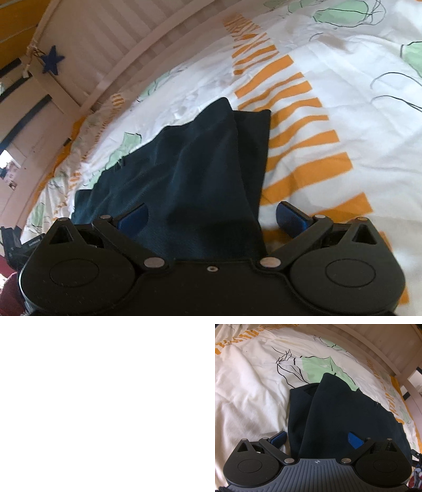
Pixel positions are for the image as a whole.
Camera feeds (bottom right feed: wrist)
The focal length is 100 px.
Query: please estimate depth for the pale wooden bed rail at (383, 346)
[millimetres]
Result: about 730 mm
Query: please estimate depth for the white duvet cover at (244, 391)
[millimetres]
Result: about 127 mm
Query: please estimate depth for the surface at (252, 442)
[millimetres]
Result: about 81 mm
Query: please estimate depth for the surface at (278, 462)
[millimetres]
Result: about 57 mm
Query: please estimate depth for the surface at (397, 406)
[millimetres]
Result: about 492 mm
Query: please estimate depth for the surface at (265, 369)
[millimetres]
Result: about 173 mm
